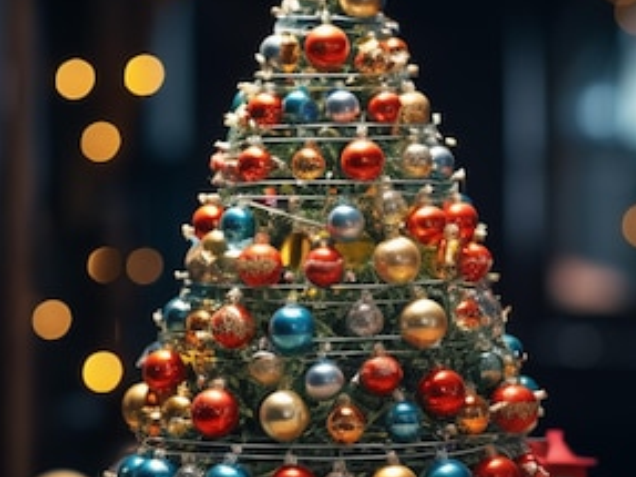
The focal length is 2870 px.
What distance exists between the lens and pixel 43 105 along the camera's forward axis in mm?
7611

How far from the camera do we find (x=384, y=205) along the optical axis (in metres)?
4.49

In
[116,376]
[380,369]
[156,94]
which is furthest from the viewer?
[156,94]

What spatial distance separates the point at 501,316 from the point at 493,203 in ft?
14.6

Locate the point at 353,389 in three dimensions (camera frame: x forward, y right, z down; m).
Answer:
(4.42, 0.05, 0.23)

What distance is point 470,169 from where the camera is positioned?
9.00 metres

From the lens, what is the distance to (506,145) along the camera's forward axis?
934 cm

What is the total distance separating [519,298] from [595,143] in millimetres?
792

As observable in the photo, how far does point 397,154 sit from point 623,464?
4795 mm

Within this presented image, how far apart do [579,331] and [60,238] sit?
2.55m

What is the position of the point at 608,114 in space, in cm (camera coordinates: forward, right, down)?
(986, 100, -43)

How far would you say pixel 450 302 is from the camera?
4.52 metres

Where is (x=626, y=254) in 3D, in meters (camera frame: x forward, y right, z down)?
(9.90, 1.06, 0.05)

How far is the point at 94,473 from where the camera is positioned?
24.6ft

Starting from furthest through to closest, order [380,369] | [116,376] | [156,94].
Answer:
[156,94], [116,376], [380,369]

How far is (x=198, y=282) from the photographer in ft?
14.9

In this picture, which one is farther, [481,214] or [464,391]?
[481,214]

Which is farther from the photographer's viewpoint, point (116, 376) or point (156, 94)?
point (156, 94)

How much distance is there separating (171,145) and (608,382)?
1726 millimetres

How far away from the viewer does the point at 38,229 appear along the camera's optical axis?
7.05 meters

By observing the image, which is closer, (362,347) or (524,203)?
(362,347)

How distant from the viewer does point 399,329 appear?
176 inches

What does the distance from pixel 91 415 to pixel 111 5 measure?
1183mm
